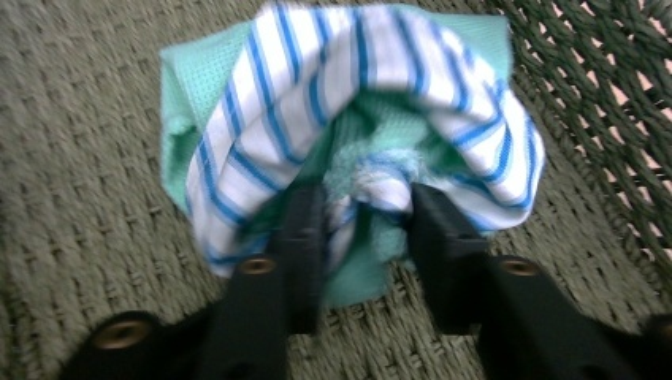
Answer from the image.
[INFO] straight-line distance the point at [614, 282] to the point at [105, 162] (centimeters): 23.9
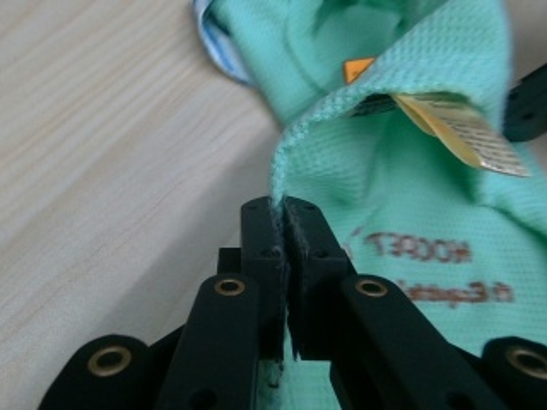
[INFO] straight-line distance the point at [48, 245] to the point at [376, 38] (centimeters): 17.2
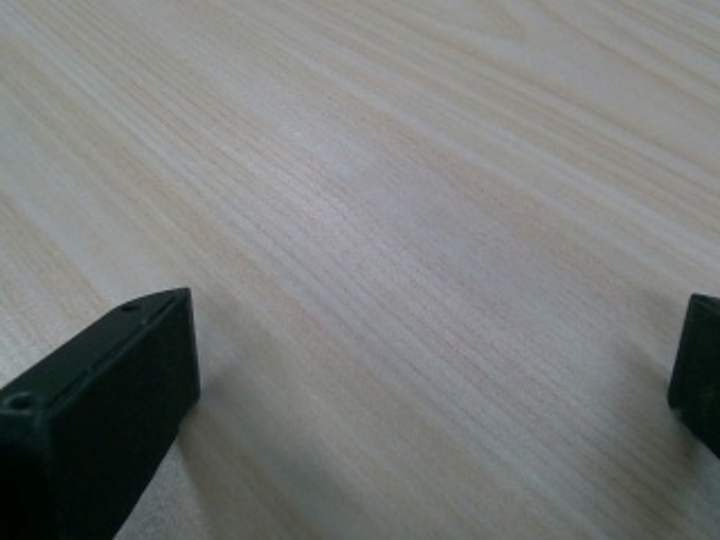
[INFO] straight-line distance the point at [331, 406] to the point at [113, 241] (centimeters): 6.4
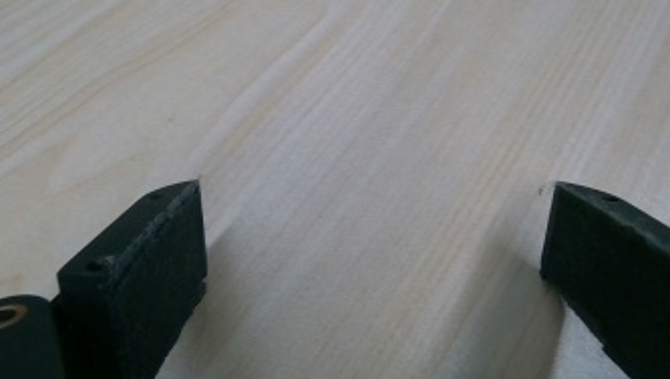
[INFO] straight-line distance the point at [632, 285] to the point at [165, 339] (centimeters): 7.6
